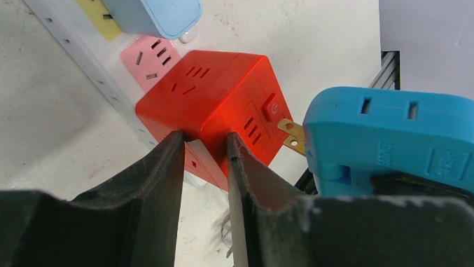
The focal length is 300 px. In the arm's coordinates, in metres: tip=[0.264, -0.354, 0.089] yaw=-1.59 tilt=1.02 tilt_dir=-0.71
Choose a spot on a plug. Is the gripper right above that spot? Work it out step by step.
Plug: at (380, 132)
Going straight down, the gripper lands at: (204, 136)
Offset right in the picture: about -0.002 m
Offset up in the picture: about 0.019 m
Picture right, in the arm's axes = (cos(yaw), sin(yaw)) = (cos(-1.59), sin(-1.59)) = (-0.019, -1.000)
Picture up, in the arm's axes = (-sin(yaw), cos(yaw)) = (1.000, -0.019)
Move = offset right * picture right + offset up * picture up = -0.002 * (-0.019, -1.000) + 0.019 * (1.000, -0.019) = (0.019, 0.002) m
Goal = tip + move = (0.264, -0.354) + (0.019, 0.002) = (0.283, -0.352) m
Distance to move = sqrt(0.019^2 + 0.002^2) = 0.019 m
Lined up (within 0.02 m)? 0.019 < 0.02, so yes
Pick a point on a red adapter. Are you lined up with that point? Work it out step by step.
Red adapter: at (215, 98)
Going straight down, the gripper lands at: (204, 136)
Offset right in the picture: about 0.004 m
Offset up in the picture: about 0.019 m
Picture right, in the arm's axes = (cos(yaw), sin(yaw)) = (cos(-1.59), sin(-1.59)) = (-0.019, -1.000)
Picture up, in the arm's axes = (-sin(yaw), cos(yaw)) = (1.000, -0.019)
Move = offset right * picture right + offset up * picture up = 0.004 * (-0.019, -1.000) + 0.019 * (1.000, -0.019) = (0.019, -0.004) m
Goal = tip + move = (0.264, -0.354) + (0.019, -0.004) = (0.283, -0.358) m
Distance to move = sqrt(0.019^2 + (-0.004)^2) = 0.019 m
Lined up (within 0.02 m)? 0.019 < 0.02, so yes
